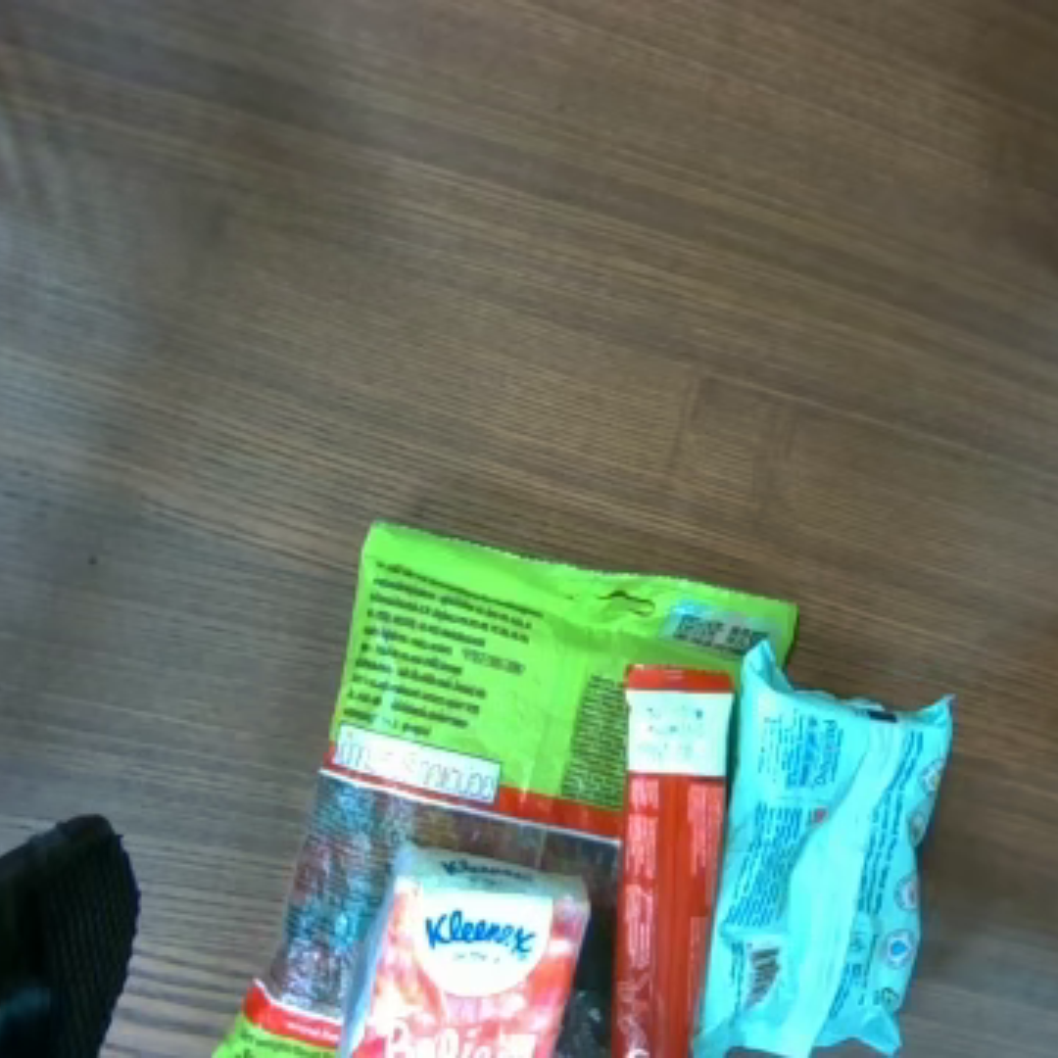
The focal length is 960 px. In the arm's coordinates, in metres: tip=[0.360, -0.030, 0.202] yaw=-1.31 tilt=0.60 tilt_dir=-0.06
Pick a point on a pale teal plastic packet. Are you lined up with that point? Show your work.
Pale teal plastic packet: at (836, 768)
Going straight down, the gripper lands at: (469, 715)
Offset right in the picture ≈ 0.110 m
Offset up in the picture ≈ -0.016 m
Picture right, in the arm's axes = (cos(yaw), sin(yaw)) = (cos(-1.31), sin(-1.31)) = (0.258, -0.966)
Picture up, in the arm's axes = (-sin(yaw), cos(yaw)) = (0.966, 0.258)
Move = offset right × picture right + offset up × picture up = 0.110 × (0.258, -0.966) + (-0.016) × (0.966, 0.258) = (0.013, -0.110) m
Target = tip + move = (0.360, -0.030) + (0.013, -0.110) = (0.373, -0.140) m
Length of the move = √(0.013² + (-0.110)²) = 0.111 m
Lined up (within 0.02 m)? 0.111 ≥ 0.02, so no
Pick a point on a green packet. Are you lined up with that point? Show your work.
Green packet: at (498, 636)
Going straight down, the gripper lands at: (469, 715)
Offset right in the picture ≈ 0.008 m
Offset up in the picture ≈ 0.023 m
Picture right, in the arm's axes = (cos(yaw), sin(yaw)) = (cos(-1.31), sin(-1.31)) = (0.258, -0.966)
Picture up, in the arm's axes = (-sin(yaw), cos(yaw)) = (0.966, 0.258)
Move = offset right × picture right + offset up × picture up = 0.008 × (0.258, -0.966) + 0.023 × (0.966, 0.258) = (0.024, -0.002) m
Target = tip + move = (0.360, -0.030) + (0.024, -0.002) = (0.384, -0.032) m
Length of the move = √(0.024² + (-0.002)²) = 0.024 m
Lined up (within 0.02 m)? 0.024 ≥ 0.02, so no
